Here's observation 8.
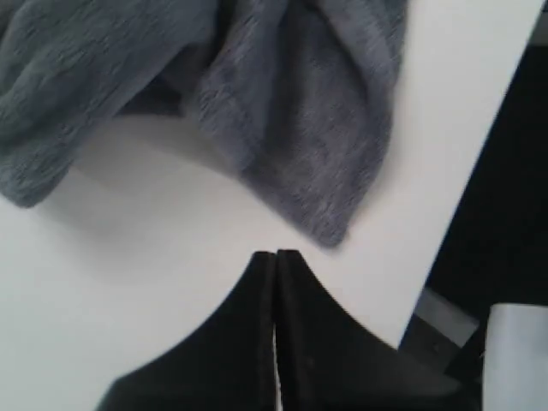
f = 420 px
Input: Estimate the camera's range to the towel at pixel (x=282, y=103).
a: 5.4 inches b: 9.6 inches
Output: b
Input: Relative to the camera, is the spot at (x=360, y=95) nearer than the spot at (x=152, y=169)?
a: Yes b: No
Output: a
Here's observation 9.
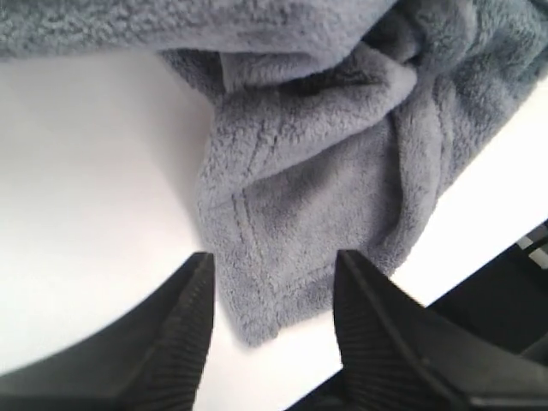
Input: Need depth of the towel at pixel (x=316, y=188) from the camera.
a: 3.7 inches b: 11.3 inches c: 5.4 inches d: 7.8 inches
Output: d
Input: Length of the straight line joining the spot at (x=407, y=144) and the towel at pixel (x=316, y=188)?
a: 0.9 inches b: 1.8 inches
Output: b
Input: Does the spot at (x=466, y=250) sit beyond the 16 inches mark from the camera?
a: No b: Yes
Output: a
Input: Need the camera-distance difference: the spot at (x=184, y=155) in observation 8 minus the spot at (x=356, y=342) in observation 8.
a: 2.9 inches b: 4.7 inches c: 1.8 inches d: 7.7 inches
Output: d
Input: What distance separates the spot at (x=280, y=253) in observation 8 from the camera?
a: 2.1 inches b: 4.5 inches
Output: b
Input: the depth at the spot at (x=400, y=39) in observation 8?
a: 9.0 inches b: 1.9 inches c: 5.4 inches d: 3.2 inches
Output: a
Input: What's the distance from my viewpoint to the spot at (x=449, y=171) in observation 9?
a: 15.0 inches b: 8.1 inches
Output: b
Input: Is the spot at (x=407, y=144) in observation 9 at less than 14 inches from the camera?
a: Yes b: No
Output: a
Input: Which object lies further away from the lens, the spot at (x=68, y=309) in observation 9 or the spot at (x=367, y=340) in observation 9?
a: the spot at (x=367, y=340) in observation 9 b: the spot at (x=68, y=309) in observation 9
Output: b
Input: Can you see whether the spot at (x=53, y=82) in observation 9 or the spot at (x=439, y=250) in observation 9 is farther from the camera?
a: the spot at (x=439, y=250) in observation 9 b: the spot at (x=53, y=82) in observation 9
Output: a
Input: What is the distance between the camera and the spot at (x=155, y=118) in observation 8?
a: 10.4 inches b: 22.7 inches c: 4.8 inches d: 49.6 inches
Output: a
